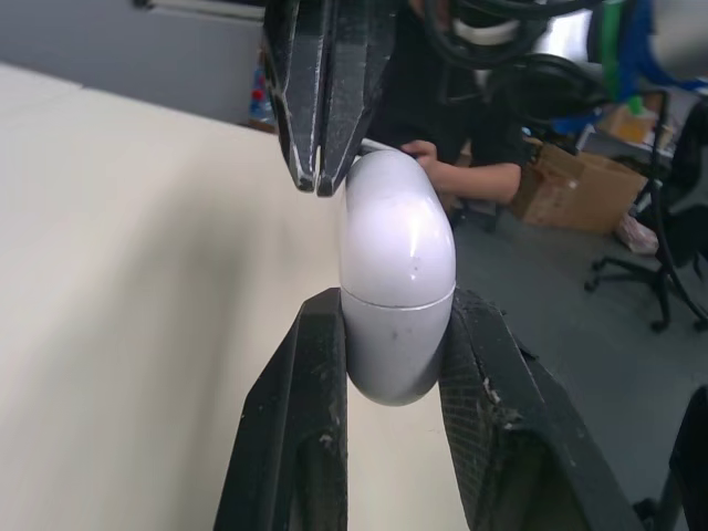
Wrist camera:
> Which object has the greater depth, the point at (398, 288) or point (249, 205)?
Farther: point (249, 205)
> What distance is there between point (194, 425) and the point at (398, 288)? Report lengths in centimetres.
roughly 14.3 centimeters
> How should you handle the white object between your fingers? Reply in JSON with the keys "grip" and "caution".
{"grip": "Hold it by its sides with gentle, steady pressure", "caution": "Its surface is smooth and curved, so avoid letting it slip or squeezing it too hard"}
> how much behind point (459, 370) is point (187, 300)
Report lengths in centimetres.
Around 16.9 centimeters, I think.
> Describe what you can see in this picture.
A smooth, glossy white rounded object with a thin seam is held between two black gripper fingers beside a pale tabletop, with another dark gripper just above it and a person, cardboard boxes and an office chair in the background.
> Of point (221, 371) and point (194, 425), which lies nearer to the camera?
Point (194, 425) is nearer.
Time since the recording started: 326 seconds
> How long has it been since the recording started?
It has been 326 seconds since the recording started.
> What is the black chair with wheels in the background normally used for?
It is normally used for sitting on, typically at a desk or workstation.
